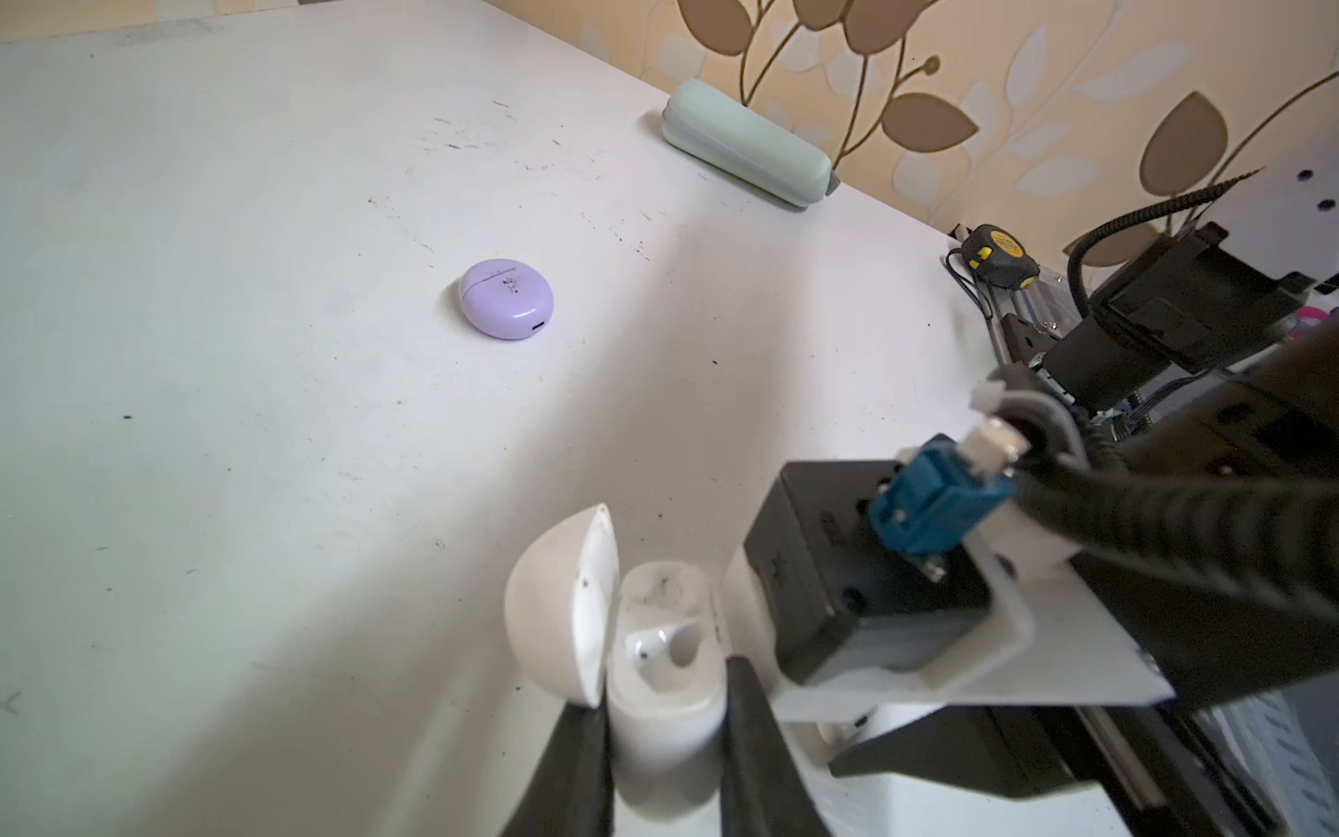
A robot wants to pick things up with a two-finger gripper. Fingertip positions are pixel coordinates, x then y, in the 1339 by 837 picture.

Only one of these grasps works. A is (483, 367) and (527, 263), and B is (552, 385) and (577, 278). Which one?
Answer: A

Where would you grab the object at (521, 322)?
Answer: [[439, 301], [570, 317]]

